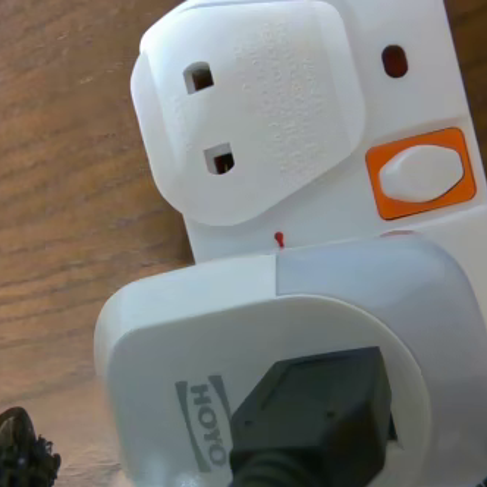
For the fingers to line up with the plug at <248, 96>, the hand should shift 0.4 centimetres to the right.
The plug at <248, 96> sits 9.8 centimetres from the camera.
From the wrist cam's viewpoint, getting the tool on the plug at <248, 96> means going up.
